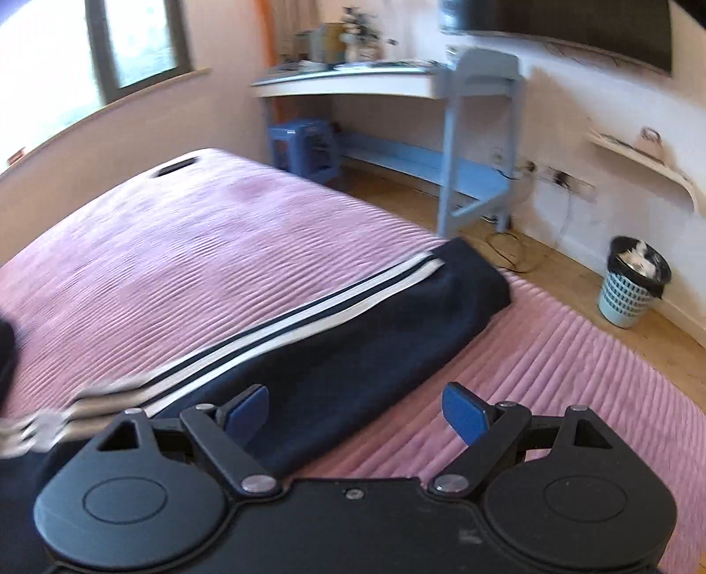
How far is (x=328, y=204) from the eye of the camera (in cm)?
51.2

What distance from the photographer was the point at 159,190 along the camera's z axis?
0.755 metres

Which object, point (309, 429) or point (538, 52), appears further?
point (538, 52)

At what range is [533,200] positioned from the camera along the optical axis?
124.5cm

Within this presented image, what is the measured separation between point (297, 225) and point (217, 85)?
172.1cm

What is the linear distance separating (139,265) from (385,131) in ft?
5.601

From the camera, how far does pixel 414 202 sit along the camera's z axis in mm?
1653

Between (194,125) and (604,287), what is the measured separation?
2.162 m

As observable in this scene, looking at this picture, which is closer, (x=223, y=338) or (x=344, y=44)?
(x=223, y=338)

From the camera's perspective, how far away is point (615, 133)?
31.05 inches

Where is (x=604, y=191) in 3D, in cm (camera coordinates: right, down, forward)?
(93.4, -45.2, 95.2)

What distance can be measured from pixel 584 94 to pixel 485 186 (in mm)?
632

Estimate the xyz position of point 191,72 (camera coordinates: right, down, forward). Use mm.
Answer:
(-968, -1356, 1343)

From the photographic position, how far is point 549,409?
0.707ft

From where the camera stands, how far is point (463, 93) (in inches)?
32.17

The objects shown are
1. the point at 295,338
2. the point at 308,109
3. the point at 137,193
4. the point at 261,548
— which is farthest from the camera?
the point at 308,109

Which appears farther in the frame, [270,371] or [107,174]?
[107,174]

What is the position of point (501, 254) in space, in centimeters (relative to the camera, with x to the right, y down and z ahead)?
(59.8, -23.3, 130.2)

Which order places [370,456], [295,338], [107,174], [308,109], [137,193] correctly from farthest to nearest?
[308,109]
[107,174]
[137,193]
[295,338]
[370,456]

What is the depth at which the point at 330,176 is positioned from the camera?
171.6cm

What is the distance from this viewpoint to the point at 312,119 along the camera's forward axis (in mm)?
1706

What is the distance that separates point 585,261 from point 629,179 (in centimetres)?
43.2

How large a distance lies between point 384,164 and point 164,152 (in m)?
1.275
